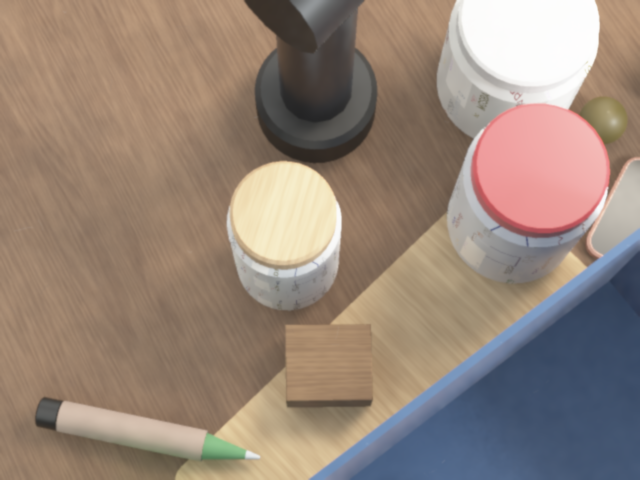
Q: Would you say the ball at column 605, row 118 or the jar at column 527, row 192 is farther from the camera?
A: The ball
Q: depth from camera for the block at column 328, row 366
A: Around 72.8 cm
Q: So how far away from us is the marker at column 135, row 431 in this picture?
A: Around 73.0 cm
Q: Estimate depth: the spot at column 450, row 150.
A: Around 79.6 cm
